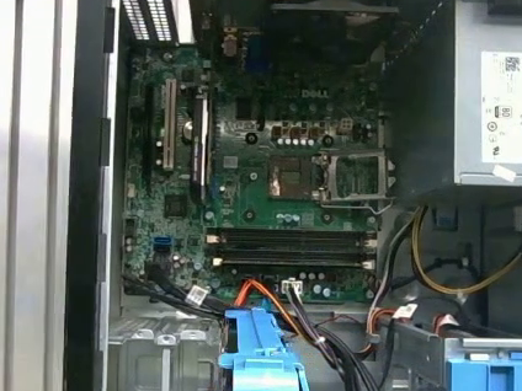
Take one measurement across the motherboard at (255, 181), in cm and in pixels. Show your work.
Physical size ~ 20.1 cm
Endpoints: (250, 277), (262, 71)
Apparent size = sqrt((262 - 250)**2 + (277 - 71)**2) = 206 px
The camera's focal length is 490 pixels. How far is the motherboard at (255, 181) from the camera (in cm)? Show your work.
Distance = focal length * physical size / apparent size = 490 * 20.1 / 206 = 47.8 cm
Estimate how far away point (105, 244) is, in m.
0.317
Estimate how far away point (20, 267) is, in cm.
48.6
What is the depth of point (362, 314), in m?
0.473
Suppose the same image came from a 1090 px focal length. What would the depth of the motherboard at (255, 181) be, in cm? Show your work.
Distance = focal length * physical size / apparent size = 1090 * 20.1 / 206 = 106.4 cm
